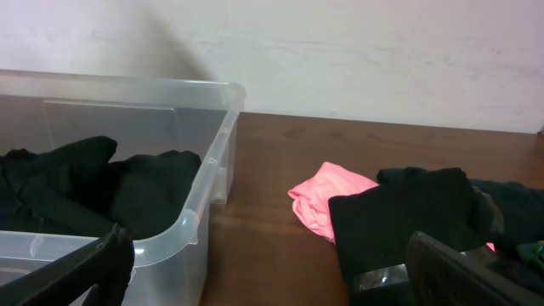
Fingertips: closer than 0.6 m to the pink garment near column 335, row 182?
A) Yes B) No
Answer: A
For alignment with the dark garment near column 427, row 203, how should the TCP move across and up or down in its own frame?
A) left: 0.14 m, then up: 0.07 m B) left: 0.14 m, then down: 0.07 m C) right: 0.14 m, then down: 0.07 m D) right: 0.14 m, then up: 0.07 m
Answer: C
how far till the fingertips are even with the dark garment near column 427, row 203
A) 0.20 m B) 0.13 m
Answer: B
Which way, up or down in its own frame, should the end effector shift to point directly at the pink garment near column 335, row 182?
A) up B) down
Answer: B
